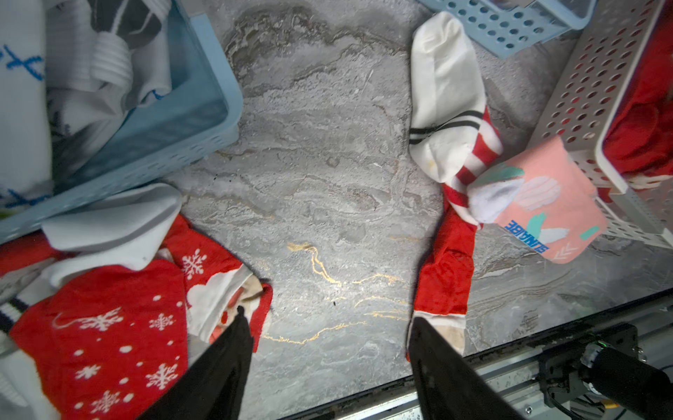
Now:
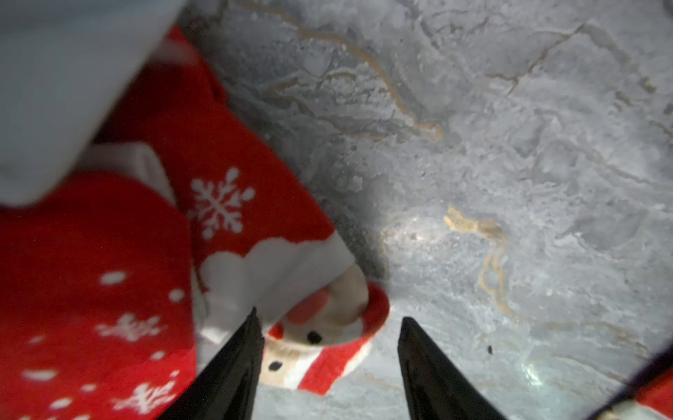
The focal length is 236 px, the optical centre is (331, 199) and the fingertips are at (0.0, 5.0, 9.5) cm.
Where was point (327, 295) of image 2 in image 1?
[241, 291]
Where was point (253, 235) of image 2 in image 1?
[208, 274]
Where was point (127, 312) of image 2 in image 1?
[161, 312]
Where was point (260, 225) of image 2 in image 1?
[210, 269]
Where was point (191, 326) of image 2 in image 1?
[185, 322]
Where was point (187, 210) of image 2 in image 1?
[181, 268]
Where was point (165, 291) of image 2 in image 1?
[175, 302]
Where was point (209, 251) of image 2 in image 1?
[190, 285]
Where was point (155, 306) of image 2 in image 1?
[171, 310]
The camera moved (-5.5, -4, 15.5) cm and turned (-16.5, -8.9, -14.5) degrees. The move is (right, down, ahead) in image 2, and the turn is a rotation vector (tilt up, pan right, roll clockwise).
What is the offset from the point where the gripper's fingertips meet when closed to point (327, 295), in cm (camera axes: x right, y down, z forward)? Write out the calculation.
In image 1: (241, 291)
Lens distortion: small
Without the rotation = (241, 291) rotated by (16.5, 8.9, 14.5) degrees = (275, 199)
Shift in y = 199 - 295 = -96 px
Pixels from centre = 199 - 199 = 0 px
Depth = (focal length × move down - pixels from centre × move ahead) / shift = (236 × (-4) - 0 × 15.5) / (-96) = (-944 - 0) / (-96) = -944 / (-96) = 9.8 cm
Right of the camera ≈ -0.2 cm
Down from the camera ≈ 3.7 cm
From the fingertips = (right, down, depth) - fingertips = (-0.2, 3.7, 9.8) - (0.0, 5.0, 9.5) = (-0.2, -1.3, 0.3) cm
Between the fingers? maybe
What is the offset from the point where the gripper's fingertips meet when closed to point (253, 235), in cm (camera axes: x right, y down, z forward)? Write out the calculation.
In image 1: (208, 274)
Lens distortion: small, but non-square pixels can throw off triangulation
Depth ≈ 8.6 cm
Right of the camera = (x - centre x) × depth / focal length = (253 - 331) × 8.6 / 236 = -2.8 cm
Down from the camera = (y - centre y) × depth / focal length = (235 - 199) × 8.6 / 236 = 1.3 cm
From the fingertips = (right, down, depth) - fingertips = (-2.8, 1.3, 8.6) - (0.0, 5.0, 9.5) = (-2.8, -3.7, -0.9) cm
Between the fingers? no
